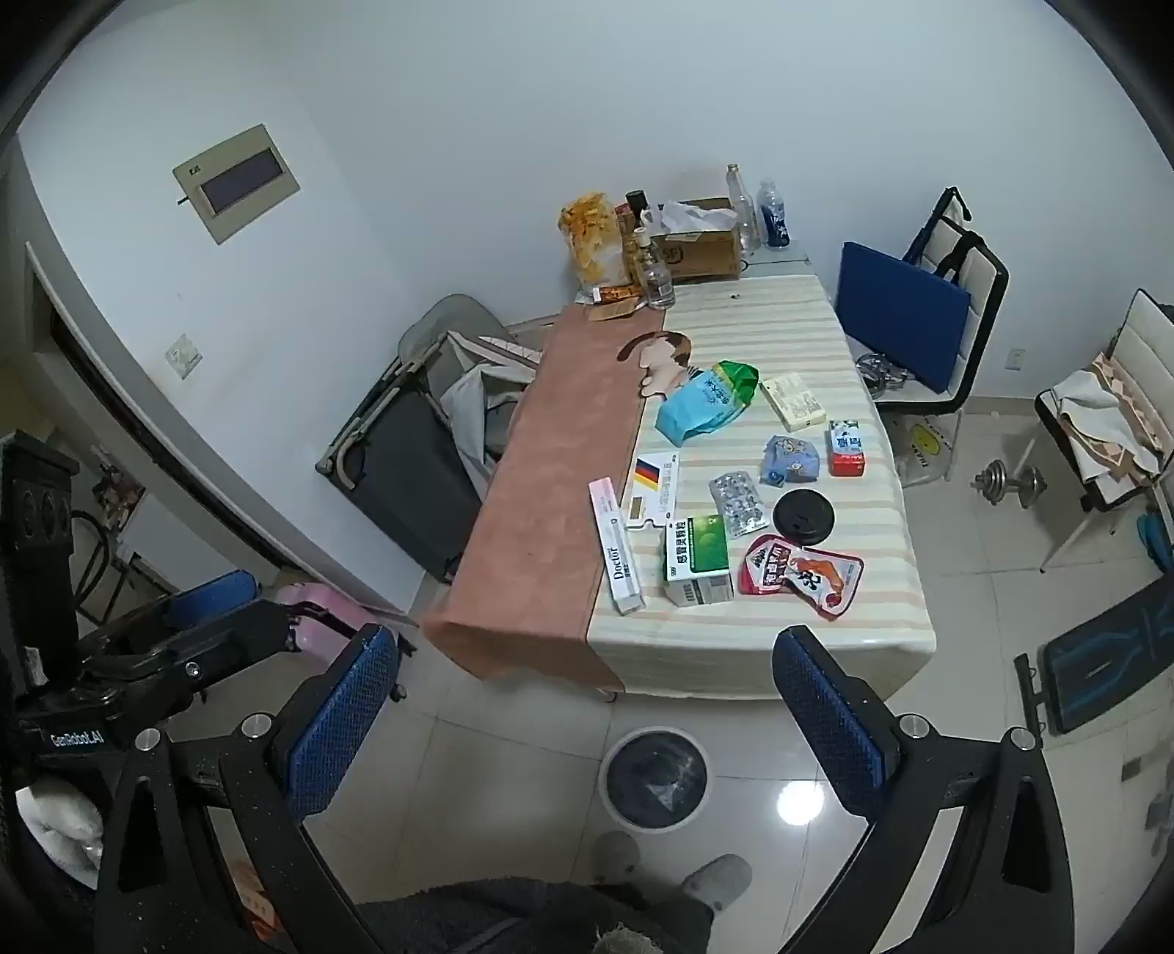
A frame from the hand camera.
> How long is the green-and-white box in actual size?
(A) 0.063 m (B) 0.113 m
B
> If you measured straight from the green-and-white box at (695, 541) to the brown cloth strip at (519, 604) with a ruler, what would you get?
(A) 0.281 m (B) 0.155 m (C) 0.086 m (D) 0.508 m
A
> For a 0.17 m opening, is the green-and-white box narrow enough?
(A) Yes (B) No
A
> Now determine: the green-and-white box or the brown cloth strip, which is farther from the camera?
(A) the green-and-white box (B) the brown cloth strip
B
